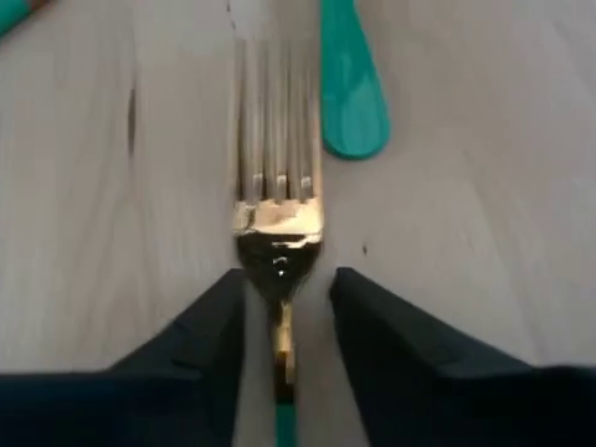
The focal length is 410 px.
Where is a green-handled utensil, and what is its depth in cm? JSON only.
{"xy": [356, 126], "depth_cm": 10.0}
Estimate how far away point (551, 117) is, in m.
0.105
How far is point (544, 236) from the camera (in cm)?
9.3
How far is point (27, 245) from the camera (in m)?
0.096
